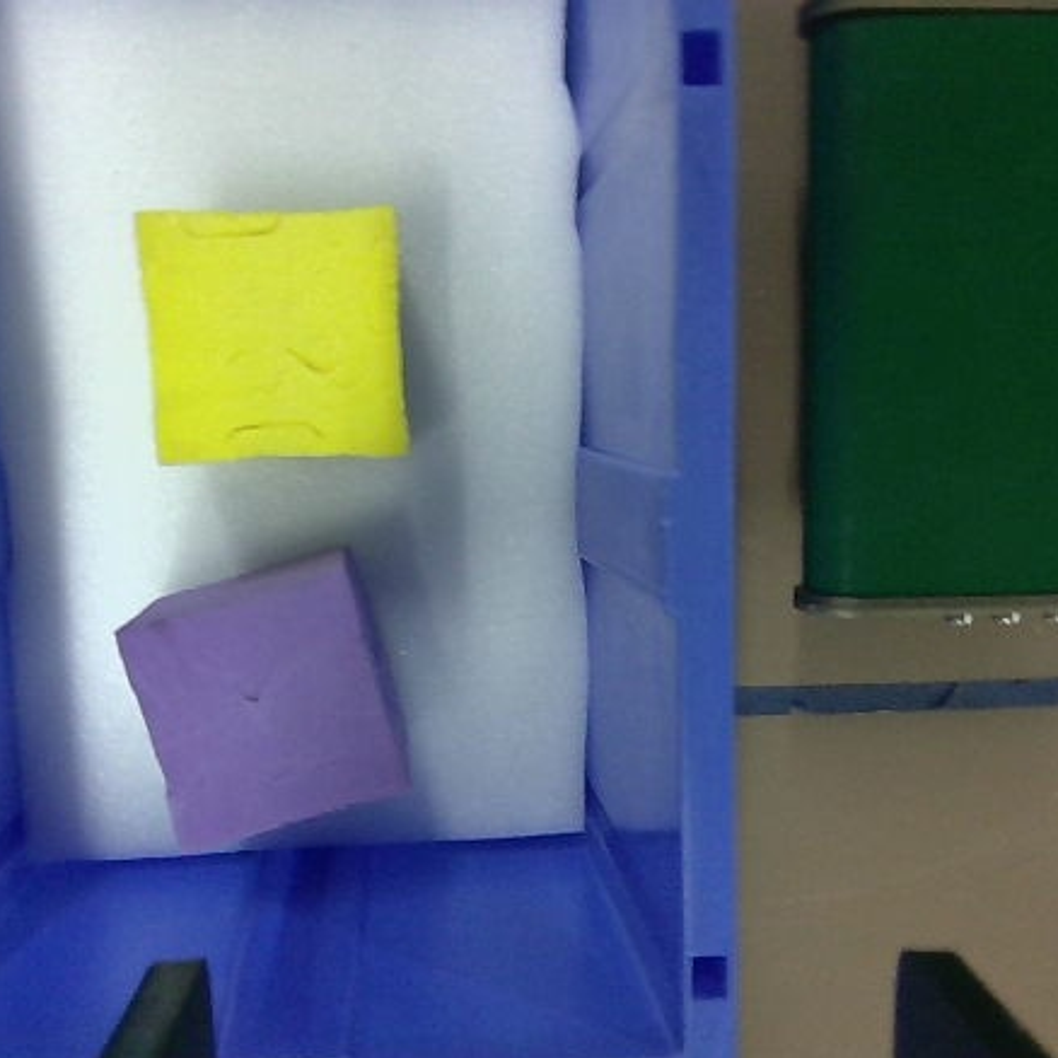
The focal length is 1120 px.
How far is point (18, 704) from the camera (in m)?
0.326
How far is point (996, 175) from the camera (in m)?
0.284
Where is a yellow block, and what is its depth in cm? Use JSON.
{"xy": [276, 332], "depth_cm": 25.9}
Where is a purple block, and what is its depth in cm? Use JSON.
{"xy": [266, 699], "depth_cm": 27.2}
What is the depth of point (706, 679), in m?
0.232
